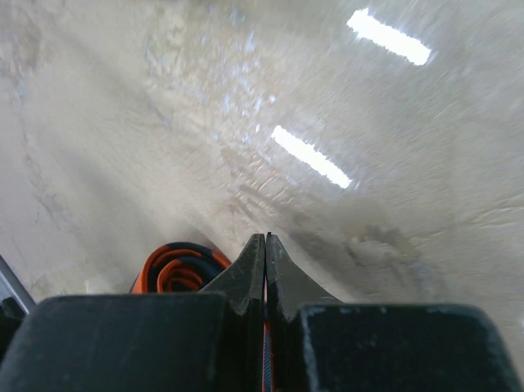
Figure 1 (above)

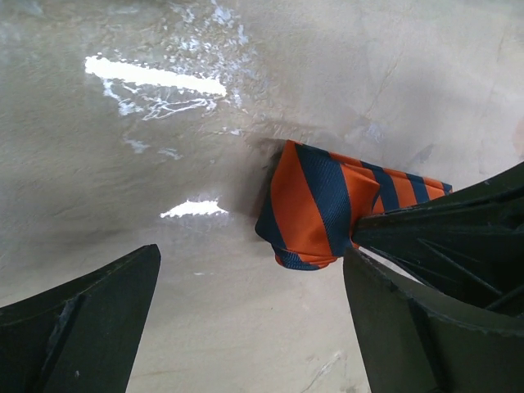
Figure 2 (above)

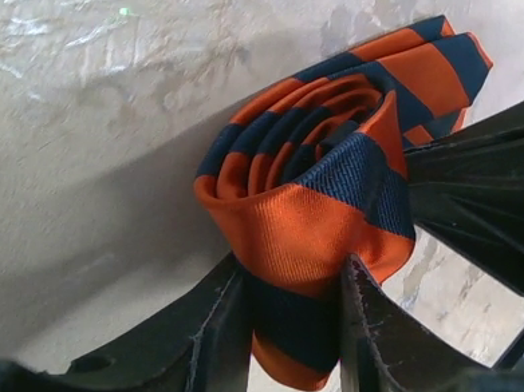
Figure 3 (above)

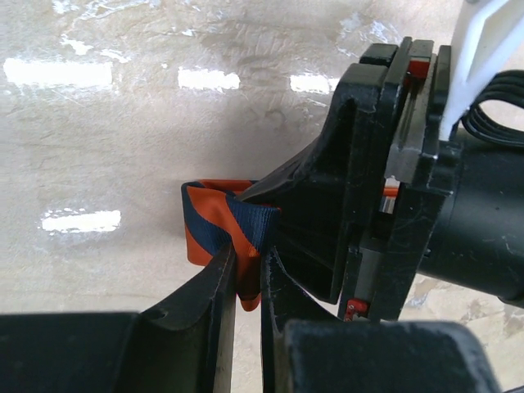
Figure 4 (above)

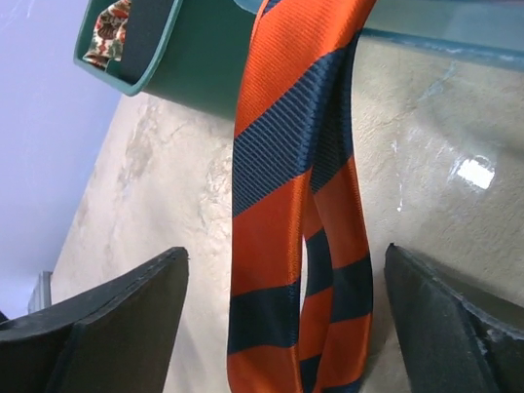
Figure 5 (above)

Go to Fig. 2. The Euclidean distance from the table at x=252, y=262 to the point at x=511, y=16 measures 34.5 cm.
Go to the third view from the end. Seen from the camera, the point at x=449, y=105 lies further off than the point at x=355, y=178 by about 9.3 cm.
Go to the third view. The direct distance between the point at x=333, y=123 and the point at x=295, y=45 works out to 3.9 cm.
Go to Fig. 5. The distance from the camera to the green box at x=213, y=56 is 17.7 cm.
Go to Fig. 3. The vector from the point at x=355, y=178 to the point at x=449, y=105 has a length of 11.6 cm.
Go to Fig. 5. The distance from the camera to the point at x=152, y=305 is 11.4 cm.
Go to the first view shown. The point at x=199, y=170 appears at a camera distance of 18.6 cm.
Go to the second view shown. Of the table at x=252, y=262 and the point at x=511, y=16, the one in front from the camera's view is the table at x=252, y=262.
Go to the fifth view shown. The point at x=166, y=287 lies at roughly 12.6 cm from the camera.
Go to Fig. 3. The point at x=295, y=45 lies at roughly 17.3 cm from the camera.
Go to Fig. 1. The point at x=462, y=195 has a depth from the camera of 11.7 cm.
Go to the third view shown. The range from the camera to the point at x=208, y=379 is 8.5 cm.
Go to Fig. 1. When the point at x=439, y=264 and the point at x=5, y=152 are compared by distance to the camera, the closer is the point at x=439, y=264.
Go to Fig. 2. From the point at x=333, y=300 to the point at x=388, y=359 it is 19.0 cm.
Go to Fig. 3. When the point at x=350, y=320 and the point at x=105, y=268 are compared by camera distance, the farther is the point at x=105, y=268.
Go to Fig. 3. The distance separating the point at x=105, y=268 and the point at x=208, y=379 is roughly 7.7 cm.
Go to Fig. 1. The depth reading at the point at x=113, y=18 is 19.4 cm.
